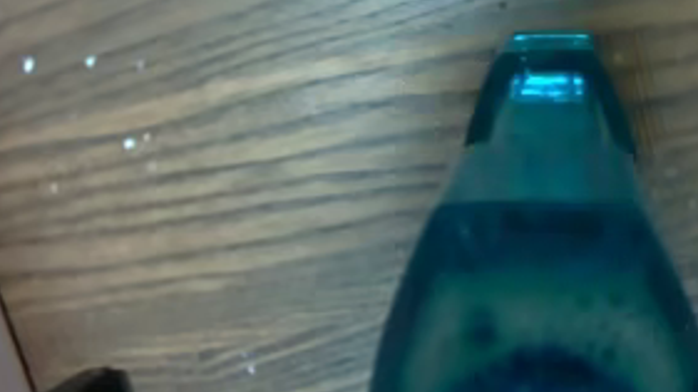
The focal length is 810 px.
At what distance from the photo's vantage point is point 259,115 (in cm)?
21.5

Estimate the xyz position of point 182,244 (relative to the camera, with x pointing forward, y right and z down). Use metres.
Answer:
(0.232, -0.044, 0.013)

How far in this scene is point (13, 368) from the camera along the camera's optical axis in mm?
253

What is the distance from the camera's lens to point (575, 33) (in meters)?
0.188

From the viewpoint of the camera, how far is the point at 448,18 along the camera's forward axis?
7.66 inches

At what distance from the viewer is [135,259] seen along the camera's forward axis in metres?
0.237

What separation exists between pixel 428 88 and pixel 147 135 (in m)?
0.077

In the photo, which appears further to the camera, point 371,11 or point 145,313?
point 145,313

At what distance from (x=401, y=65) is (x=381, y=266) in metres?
0.055

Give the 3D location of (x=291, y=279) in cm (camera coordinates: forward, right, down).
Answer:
(22.8, -1.4, 2.2)

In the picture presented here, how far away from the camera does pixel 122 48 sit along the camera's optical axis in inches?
8.55

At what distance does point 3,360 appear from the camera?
24.9 centimetres

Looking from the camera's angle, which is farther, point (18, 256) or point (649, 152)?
point (18, 256)

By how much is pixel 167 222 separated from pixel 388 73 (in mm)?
75

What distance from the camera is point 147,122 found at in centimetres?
22.3

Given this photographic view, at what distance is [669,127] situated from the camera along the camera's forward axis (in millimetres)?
190

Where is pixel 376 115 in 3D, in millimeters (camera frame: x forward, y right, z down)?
(207, 8, -21)

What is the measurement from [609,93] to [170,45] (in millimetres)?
112

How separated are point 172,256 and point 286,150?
4.7 cm

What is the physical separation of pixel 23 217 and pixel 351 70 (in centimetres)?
10.4
